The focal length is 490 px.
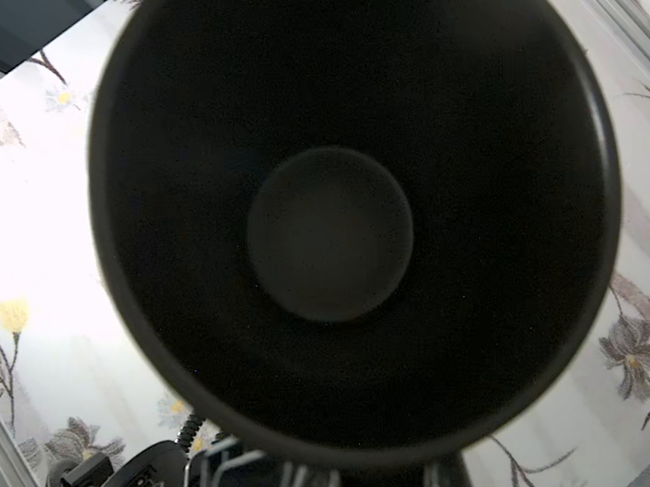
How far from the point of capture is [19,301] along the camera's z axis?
0.763 meters

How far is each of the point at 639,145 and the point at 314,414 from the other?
2.478 ft

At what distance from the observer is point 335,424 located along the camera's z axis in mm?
87

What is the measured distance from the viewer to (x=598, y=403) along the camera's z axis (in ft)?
2.160

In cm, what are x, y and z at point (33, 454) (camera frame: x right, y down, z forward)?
(-37.9, 25.5, 74.9)

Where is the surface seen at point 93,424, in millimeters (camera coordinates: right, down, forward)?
(-302, 219, 739)

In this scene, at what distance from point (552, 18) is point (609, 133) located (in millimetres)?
23

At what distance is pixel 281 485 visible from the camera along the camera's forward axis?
152mm

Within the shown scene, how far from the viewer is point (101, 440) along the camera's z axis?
73.7 cm

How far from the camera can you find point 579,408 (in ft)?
2.172

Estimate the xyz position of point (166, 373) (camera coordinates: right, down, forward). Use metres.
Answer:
(-0.021, 0.016, 0.074)

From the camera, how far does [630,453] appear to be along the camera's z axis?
649 mm

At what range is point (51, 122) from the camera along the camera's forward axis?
2.523 ft

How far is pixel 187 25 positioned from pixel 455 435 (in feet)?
0.257

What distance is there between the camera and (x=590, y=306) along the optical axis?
82 millimetres

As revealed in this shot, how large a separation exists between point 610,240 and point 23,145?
0.857 m

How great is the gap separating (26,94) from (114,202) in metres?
0.835
